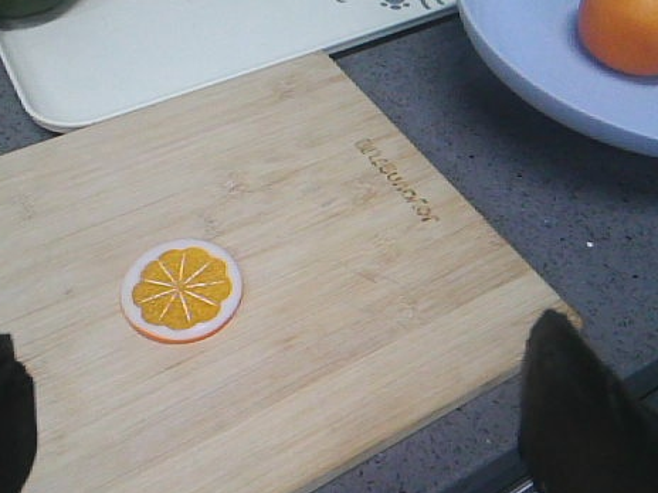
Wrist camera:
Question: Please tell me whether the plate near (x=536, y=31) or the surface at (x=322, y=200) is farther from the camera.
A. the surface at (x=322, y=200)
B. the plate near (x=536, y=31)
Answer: B

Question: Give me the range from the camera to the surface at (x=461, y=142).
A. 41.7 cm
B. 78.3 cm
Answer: A

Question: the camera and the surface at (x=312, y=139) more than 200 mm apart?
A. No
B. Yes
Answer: B

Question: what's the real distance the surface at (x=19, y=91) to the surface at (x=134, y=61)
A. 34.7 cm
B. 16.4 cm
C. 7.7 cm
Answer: C

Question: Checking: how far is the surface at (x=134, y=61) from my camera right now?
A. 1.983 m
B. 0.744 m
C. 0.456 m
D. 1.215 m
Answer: C

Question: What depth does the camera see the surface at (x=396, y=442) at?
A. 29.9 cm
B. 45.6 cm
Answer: A

